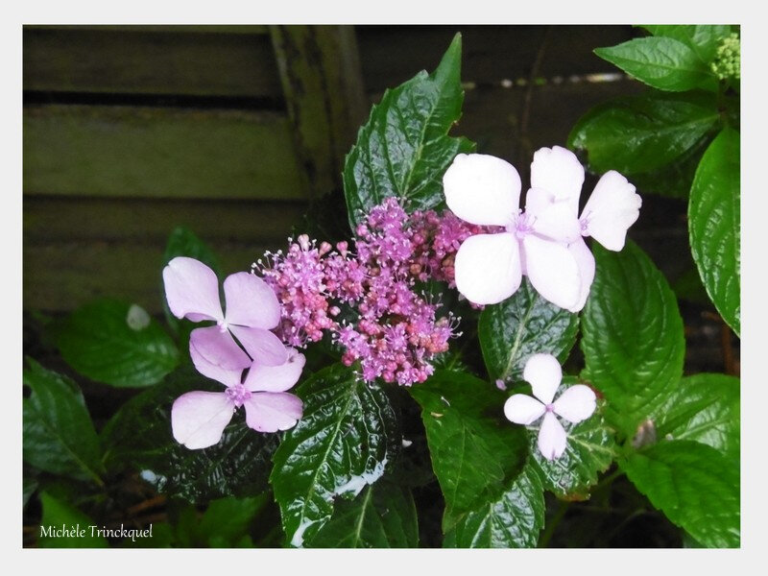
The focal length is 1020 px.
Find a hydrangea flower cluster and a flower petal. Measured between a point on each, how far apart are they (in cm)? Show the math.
Hydrangea flower cluster: at (372, 290), depth: about 45.5 cm
Flower petal: at (612, 210), depth: about 46.0 cm
Offset across the image: about 11.4 cm
Depth offset = 46.0 - 45.5 = 0.5 cm
Total distance = sqrt(offset across the image^2 + depth offset^2) = sqrt(11.4^2 + 0.5^2) = 11.4 cm
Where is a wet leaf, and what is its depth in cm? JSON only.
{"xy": [719, 225], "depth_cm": 53.6}
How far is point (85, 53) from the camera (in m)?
0.715
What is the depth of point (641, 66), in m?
0.535
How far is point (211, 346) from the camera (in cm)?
44.1
